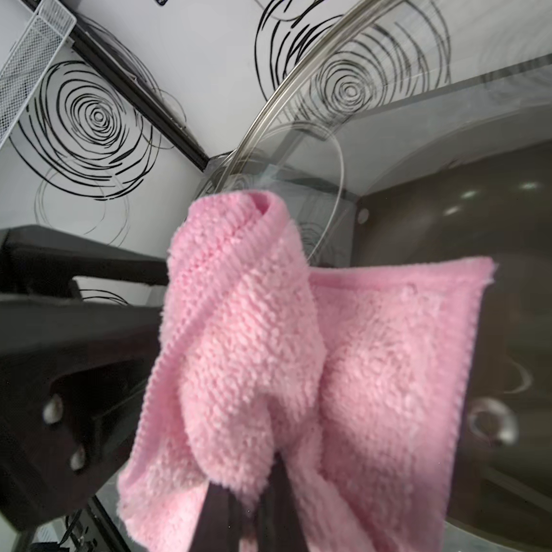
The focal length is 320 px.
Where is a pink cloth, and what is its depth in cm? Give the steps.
Position in the image: (316, 364)
Opposite edges: (152, 373), (457, 428)
Apparent size = √((457 - 152)² + (428 - 373)²) = 310 px
Real size ≈ 7.5 cm
Distance = focal length × real size / apparent size = 320 × 7.5 / 310 = 7.7 cm
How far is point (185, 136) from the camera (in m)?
0.82
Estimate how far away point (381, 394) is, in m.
0.08
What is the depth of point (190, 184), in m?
0.87
